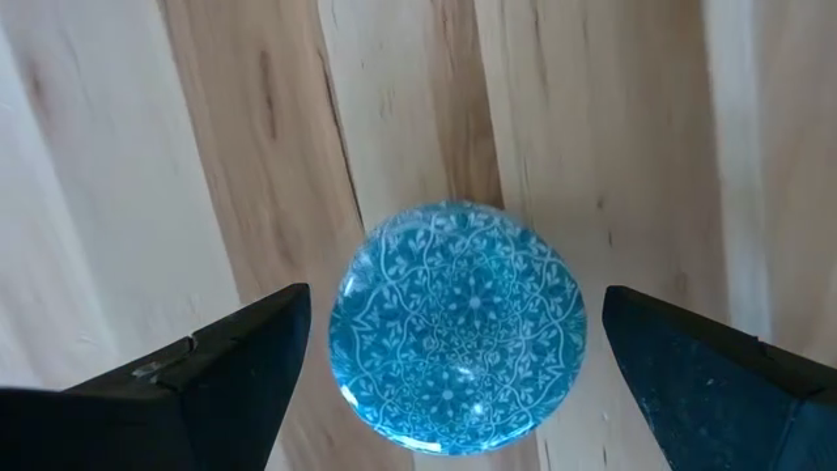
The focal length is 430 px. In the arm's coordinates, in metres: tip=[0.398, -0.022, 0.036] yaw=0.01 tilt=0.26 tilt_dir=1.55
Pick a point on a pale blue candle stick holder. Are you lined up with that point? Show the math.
Pale blue candle stick holder: pixel (457, 329)
Going straight down, the gripper lands at: (460, 313)
Error right in the picture ≈ -0.002 m
Error up in the picture ≈ 0.000 m
Picture right, in the arm's axes = (cos(yaw), sin(yaw)) = (cos(0.01), sin(0.01)) = (1.000, 0.010)
Picture up, in the arm's axes = (-sin(yaw), cos(yaw)) = (-0.010, 1.000)
Move = error right × picture right + error up × picture up = -0.002 × (1.000, 0.010) + 0.000 × (-0.010, 1.000) = (-0.002, 0.000) m
Target = tip + move = (0.398, -0.022) + (-0.002, 0.000) = (0.396, -0.022) m
Length of the move = √((-0.002)² + 0.000²) = 0.002 m
Lined up (within 0.02 m)? 0.002 < 0.02, so yes
